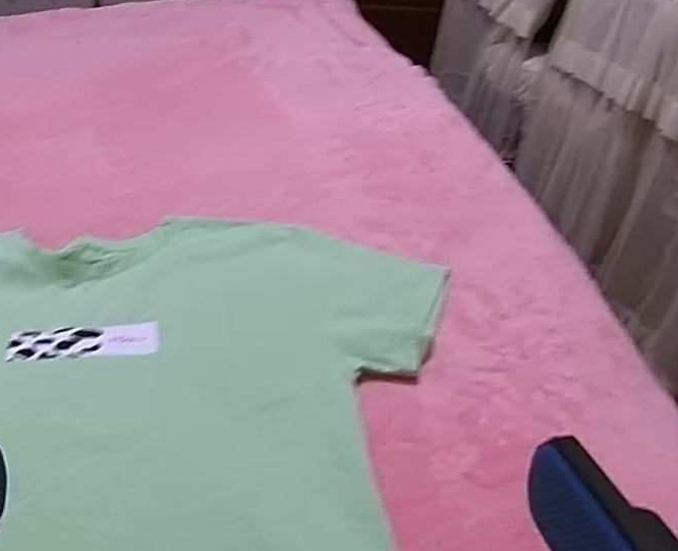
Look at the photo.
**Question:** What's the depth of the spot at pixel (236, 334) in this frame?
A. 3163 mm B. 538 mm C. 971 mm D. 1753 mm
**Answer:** B. 538 mm

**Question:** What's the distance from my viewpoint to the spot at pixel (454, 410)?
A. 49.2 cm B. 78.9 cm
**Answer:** A. 49.2 cm

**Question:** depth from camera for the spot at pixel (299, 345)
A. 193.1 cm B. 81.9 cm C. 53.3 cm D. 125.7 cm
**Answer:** C. 53.3 cm

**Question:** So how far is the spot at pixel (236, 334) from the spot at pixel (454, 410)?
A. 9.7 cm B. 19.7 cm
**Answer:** B. 19.7 cm

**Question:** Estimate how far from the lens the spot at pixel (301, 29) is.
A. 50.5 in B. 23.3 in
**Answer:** A. 50.5 in

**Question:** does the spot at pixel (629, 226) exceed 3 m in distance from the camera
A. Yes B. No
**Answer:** B. No

